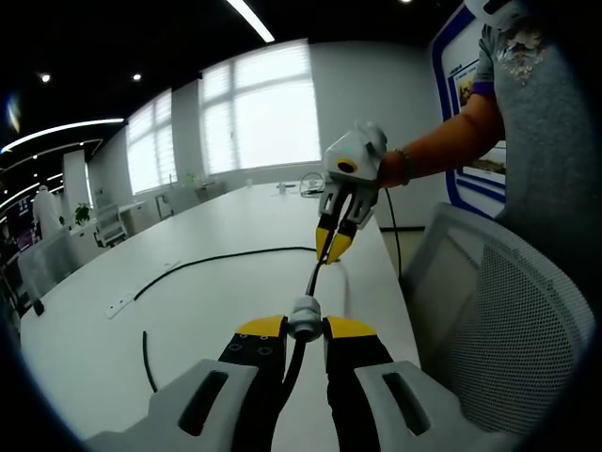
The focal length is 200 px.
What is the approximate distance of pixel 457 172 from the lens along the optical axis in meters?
1.664

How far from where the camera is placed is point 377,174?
0.255m

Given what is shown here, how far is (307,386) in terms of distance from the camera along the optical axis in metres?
0.180

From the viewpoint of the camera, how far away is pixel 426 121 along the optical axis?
1.869 meters

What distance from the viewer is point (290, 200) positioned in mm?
1175

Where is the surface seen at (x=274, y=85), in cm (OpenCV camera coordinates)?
(-40.4, -198.5, 225.0)

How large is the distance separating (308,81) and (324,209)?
264.2 centimetres

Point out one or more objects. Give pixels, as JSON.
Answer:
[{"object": "mesh chair", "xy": [507, 311]}]

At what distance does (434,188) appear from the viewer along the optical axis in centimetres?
214.1

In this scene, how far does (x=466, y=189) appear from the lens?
5.008 feet

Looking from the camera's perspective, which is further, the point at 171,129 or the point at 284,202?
the point at 171,129

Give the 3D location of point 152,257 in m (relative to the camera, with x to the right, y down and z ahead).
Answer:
(-0.529, 0.106, 0.550)

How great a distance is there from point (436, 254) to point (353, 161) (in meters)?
0.212

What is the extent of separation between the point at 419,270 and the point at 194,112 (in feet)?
12.206

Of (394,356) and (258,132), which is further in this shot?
(258,132)

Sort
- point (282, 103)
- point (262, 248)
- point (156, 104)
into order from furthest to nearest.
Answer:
point (156, 104) > point (282, 103) > point (262, 248)

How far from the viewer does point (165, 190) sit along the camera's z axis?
10.567 feet

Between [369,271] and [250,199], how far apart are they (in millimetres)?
1118
